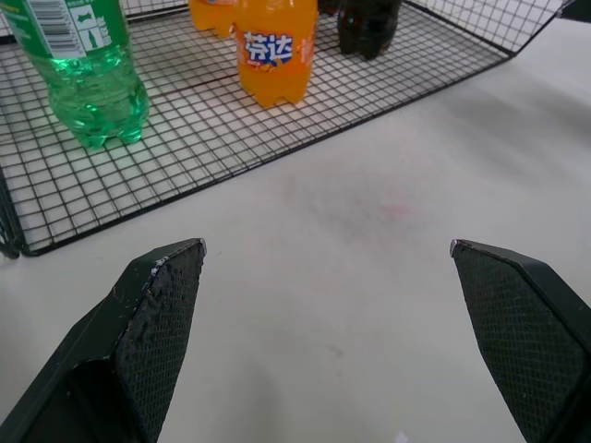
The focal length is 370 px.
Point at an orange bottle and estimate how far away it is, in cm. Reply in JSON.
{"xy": [273, 29], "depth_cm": 26.0}
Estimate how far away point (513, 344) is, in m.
0.07
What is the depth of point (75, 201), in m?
0.24
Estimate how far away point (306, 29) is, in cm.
27.1
